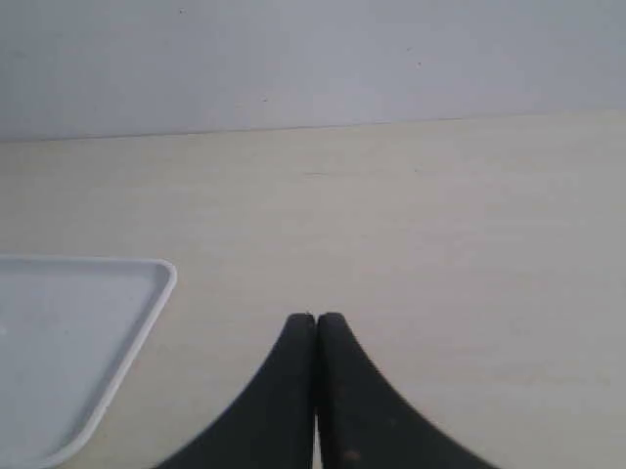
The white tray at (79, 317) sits 385 mm from the camera.
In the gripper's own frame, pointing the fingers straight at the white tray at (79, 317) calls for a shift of 183 mm to the left and 136 mm down.
